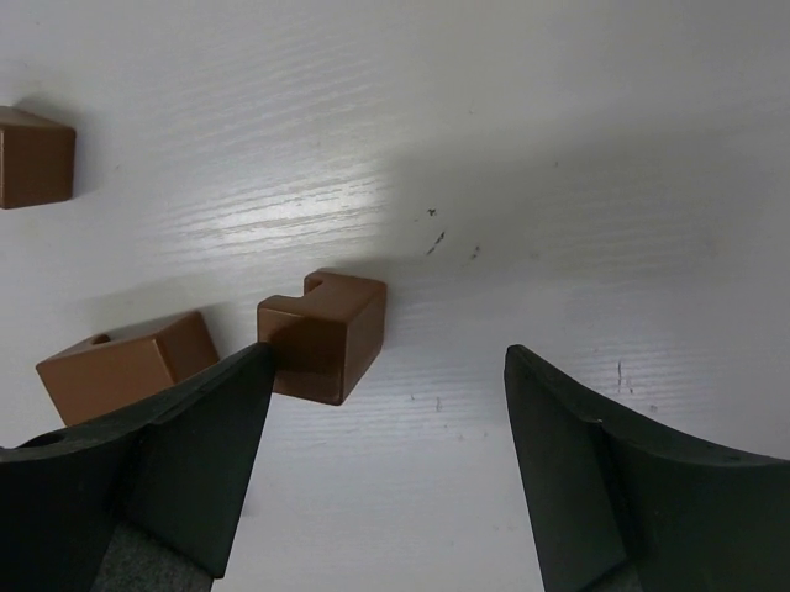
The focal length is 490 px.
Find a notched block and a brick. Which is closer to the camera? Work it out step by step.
Notched block: at (325, 336), depth ≈ 14.4 cm
Brick: at (122, 364), depth ≈ 18.0 cm
Depths: 14.4 < 18.0
Closer to the camera: notched block
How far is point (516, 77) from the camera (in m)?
0.157
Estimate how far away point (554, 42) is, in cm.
15.2
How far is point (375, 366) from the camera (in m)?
0.196
